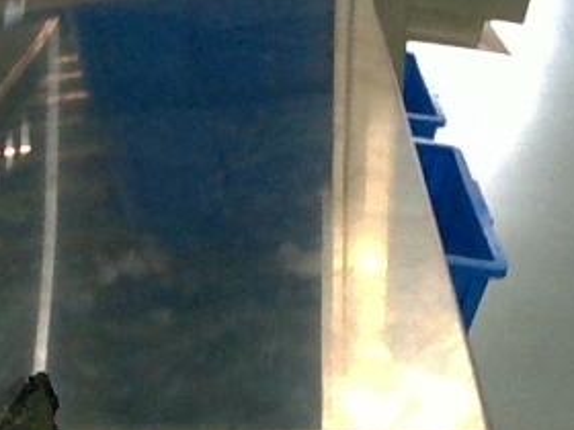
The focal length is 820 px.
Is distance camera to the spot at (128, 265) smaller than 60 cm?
Yes.
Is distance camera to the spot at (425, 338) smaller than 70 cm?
Yes.
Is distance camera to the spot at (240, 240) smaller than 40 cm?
Yes.
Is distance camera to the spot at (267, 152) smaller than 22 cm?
No.
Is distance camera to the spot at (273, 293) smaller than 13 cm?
No.
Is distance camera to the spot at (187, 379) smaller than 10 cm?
No.
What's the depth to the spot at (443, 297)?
29.5 cm.
